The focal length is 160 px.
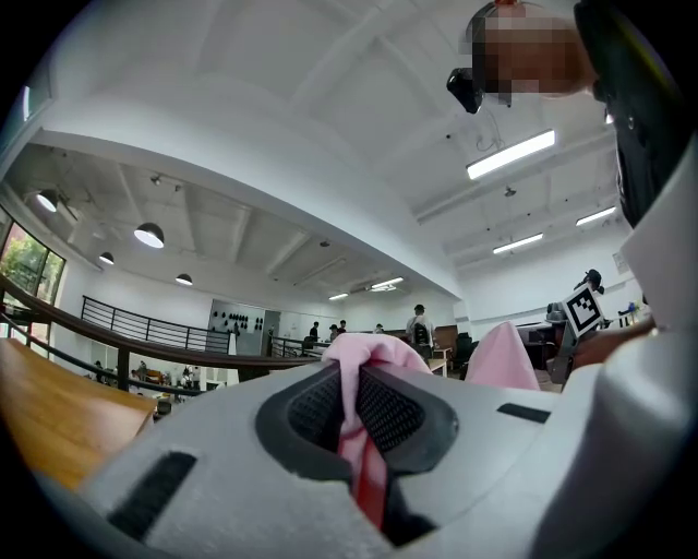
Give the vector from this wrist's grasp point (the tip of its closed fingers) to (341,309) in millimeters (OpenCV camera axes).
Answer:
(-330, 1297, 7021)

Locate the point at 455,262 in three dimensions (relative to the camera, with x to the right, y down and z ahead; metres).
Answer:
(3.405, -0.522, 4.740)

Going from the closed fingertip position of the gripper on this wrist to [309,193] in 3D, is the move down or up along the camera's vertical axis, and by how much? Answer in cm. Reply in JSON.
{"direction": "up", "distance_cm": 88.9}

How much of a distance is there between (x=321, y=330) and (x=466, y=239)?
5.90 metres

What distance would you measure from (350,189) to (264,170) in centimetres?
112.2

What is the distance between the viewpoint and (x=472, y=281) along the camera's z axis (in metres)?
4.47

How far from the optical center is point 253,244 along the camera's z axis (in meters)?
4.69

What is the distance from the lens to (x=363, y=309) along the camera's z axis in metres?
6.96

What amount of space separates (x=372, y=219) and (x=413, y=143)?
1.45 metres

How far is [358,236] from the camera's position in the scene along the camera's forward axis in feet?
5.94

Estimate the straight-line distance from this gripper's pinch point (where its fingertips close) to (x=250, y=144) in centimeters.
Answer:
191.7

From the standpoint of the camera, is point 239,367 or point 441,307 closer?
point 239,367

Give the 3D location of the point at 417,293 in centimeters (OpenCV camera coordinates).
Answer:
(249.3, 52.7, 577.4)

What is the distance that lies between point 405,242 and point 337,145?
1866mm

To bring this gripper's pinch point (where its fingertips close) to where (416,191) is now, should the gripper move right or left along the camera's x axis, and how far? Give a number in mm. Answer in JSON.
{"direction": "right", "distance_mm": 1295}

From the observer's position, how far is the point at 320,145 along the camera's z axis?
1.84m

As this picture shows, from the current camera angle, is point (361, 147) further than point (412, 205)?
No

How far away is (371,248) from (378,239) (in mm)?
219

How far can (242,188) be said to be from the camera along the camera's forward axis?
1077 mm

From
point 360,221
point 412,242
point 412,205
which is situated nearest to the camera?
point 360,221

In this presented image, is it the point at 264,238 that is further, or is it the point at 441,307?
the point at 441,307

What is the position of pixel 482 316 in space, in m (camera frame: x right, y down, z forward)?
(4.022, 1.126, 4.108)

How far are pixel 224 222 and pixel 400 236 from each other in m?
4.45

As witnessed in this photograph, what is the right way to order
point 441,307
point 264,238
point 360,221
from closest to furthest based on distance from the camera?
point 360,221
point 264,238
point 441,307

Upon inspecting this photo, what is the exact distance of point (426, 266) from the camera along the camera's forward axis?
302.0 cm

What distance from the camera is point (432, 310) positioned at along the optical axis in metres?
5.31

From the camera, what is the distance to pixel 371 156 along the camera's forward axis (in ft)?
7.55
